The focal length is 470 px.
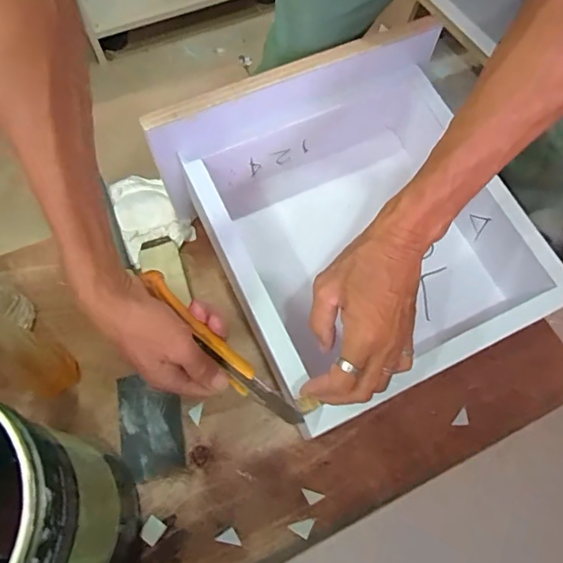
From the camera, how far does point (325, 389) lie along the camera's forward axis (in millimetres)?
355

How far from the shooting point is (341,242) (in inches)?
22.10

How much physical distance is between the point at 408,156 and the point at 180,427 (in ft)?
1.389

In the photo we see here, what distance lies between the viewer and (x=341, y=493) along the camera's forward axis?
0.496 metres

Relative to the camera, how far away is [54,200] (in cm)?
32.8

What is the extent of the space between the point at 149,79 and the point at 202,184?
103.5 centimetres

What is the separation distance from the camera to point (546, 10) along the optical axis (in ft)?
0.903

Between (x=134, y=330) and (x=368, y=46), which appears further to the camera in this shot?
(x=368, y=46)

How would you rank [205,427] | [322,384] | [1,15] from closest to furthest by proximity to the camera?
1. [1,15]
2. [322,384]
3. [205,427]

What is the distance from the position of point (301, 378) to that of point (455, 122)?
247mm

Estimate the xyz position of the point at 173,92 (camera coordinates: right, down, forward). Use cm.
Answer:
(-31.6, -55.2, 137.2)

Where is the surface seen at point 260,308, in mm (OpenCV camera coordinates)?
(-20, 26, 450)

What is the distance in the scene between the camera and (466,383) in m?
0.538

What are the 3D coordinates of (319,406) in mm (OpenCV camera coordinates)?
(34, 111, 421)

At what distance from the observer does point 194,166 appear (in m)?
0.503

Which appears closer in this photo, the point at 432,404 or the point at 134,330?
the point at 134,330

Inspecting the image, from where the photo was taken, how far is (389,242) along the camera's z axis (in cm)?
34.9

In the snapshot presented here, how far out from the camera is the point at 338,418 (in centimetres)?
41.4

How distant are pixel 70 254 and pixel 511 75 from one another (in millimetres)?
318

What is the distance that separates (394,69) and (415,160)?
0.357 feet

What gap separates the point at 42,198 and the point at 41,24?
11.1 centimetres

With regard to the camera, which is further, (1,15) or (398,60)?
(398,60)

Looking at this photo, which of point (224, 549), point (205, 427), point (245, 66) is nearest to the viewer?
point (224, 549)
